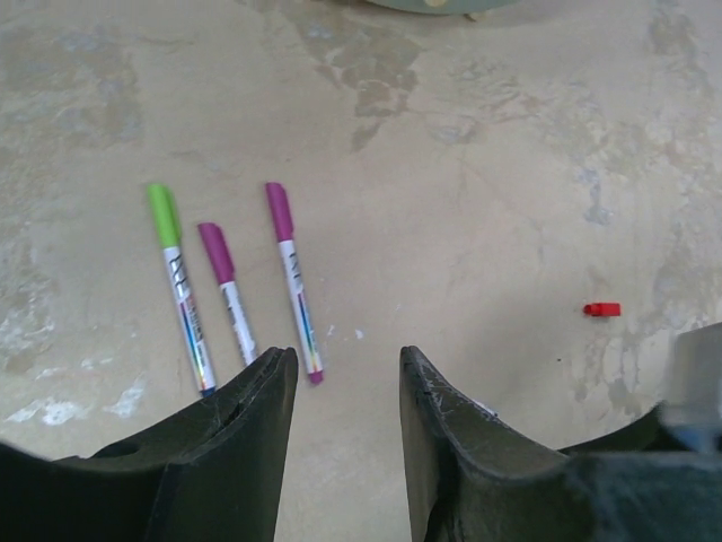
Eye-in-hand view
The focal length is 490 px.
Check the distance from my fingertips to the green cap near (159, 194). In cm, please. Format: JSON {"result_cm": 21.7}
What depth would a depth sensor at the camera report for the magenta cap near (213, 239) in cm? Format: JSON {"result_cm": 31.6}
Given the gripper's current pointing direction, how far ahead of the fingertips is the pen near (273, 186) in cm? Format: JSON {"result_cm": 18.9}
